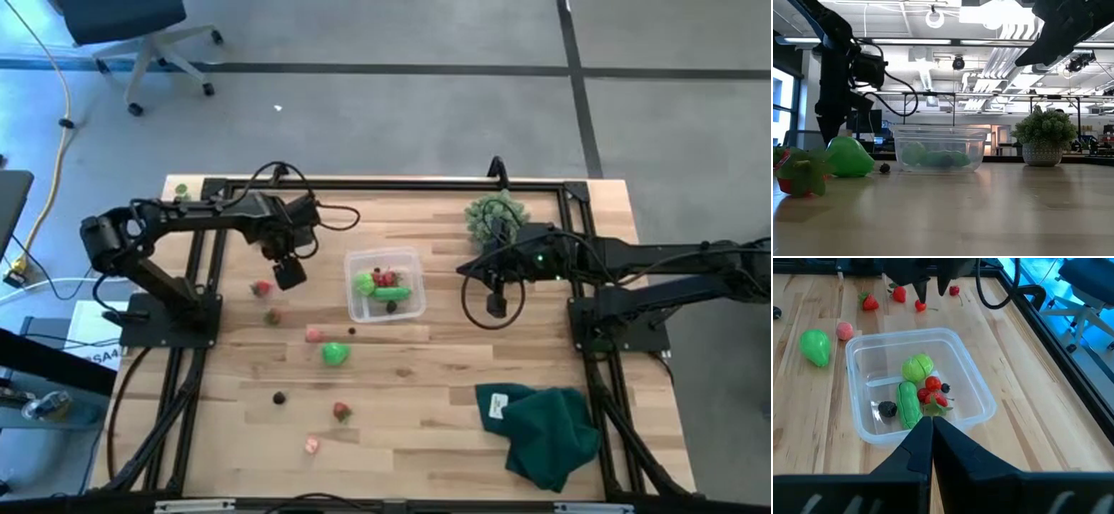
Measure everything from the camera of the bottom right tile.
Input: Can the hand, opened 2.4 cm, get around the green ball @ x=917, y=368?
Output: No
Input: Quick one: depth of the green ball @ x=917, y=368? Round it.
Output: About 36 cm
